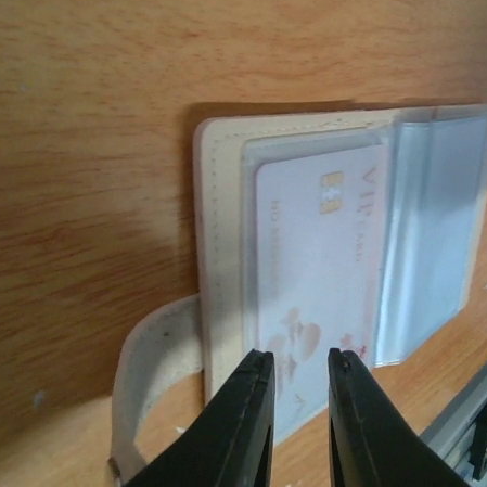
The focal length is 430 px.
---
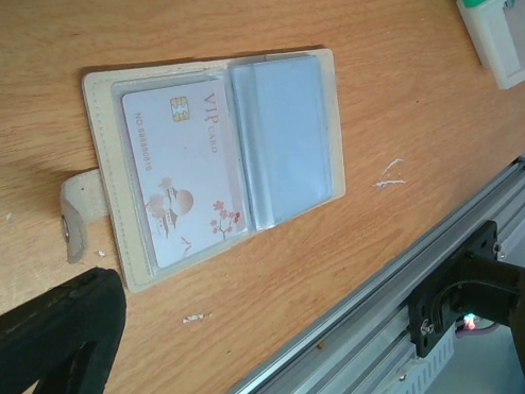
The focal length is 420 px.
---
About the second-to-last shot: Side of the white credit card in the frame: right.
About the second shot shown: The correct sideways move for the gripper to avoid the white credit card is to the right.
